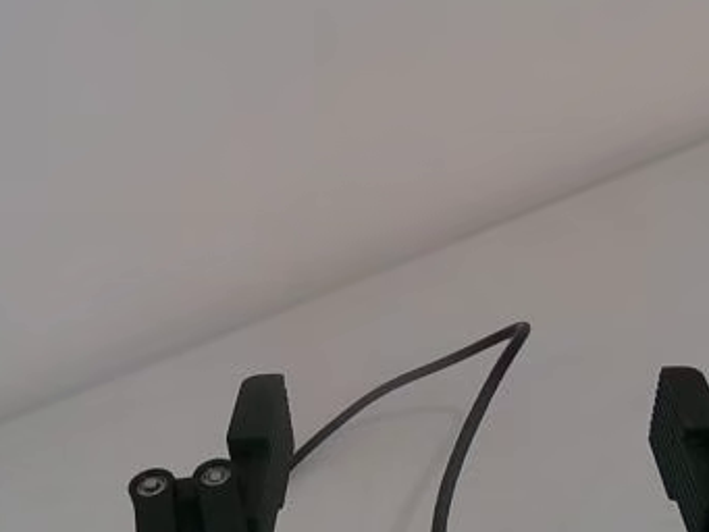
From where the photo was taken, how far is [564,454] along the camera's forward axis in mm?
360

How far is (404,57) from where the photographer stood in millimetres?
484

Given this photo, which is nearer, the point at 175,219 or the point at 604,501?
the point at 604,501

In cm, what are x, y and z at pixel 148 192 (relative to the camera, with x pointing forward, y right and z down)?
(47.5, -11.3, -4.0)

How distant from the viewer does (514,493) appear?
1.135ft

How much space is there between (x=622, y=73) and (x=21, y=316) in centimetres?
40.0

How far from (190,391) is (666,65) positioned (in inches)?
14.65

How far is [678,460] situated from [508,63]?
393 mm

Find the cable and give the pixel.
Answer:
(470,431)

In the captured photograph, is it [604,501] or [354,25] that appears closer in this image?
[604,501]

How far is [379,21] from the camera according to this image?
0.471 m

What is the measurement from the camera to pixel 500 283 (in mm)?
500

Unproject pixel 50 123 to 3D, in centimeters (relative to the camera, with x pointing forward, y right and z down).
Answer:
(44.4, -15.3, -7.1)

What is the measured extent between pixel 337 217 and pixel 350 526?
0.218 metres

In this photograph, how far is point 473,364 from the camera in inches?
17.07

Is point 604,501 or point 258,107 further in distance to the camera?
point 258,107

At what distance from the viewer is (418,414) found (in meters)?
0.409

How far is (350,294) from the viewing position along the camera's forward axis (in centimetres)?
53.5
